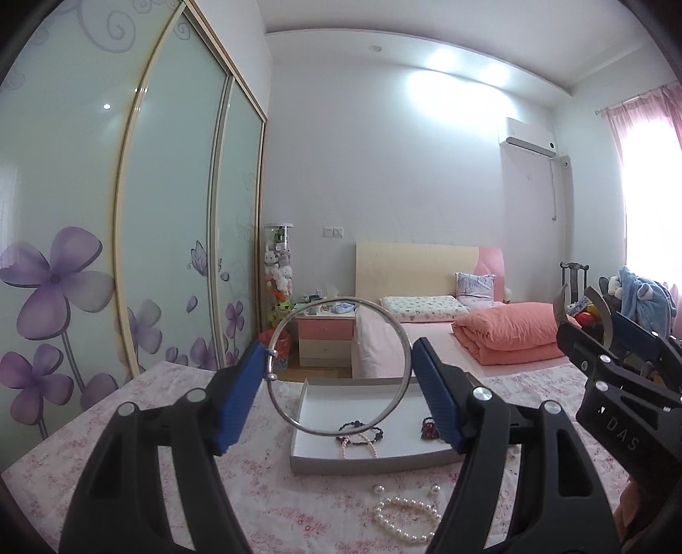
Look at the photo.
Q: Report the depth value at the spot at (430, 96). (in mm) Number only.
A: 2142
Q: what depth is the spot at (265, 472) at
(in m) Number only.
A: 0.251
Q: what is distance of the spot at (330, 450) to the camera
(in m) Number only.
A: 0.303
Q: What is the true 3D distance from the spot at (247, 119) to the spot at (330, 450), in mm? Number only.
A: 2237
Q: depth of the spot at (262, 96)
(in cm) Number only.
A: 193.6
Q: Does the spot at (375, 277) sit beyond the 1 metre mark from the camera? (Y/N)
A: Y
